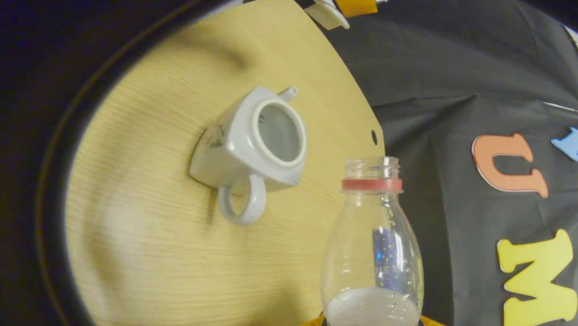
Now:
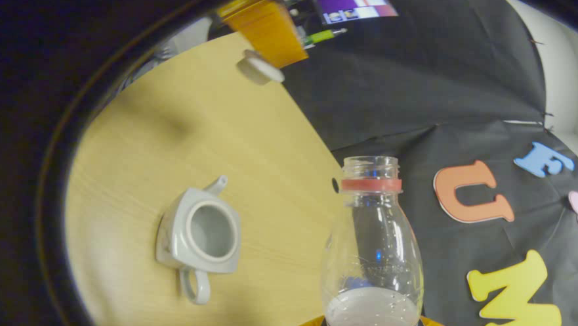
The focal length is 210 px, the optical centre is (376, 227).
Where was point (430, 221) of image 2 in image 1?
[467, 183]
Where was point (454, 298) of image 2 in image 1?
[482, 265]
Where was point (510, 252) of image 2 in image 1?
[541, 227]
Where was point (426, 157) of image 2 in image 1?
[465, 122]
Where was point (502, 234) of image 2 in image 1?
[535, 208]
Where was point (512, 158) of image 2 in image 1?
[550, 137]
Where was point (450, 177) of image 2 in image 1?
[489, 145]
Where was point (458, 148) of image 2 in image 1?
[498, 118]
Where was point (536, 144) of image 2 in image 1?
[573, 130]
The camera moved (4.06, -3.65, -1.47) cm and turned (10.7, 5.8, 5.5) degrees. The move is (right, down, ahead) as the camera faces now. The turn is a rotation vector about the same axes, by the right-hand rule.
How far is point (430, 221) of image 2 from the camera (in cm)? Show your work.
Same point in image 1: (467, 183)
Lens distortion: too large to triangulate
Depth by eye ≈ 72.3 cm
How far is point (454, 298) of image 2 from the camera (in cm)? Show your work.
Same point in image 1: (482, 265)
Lens distortion: too large to triangulate
Depth by eye ≈ 56.6 cm
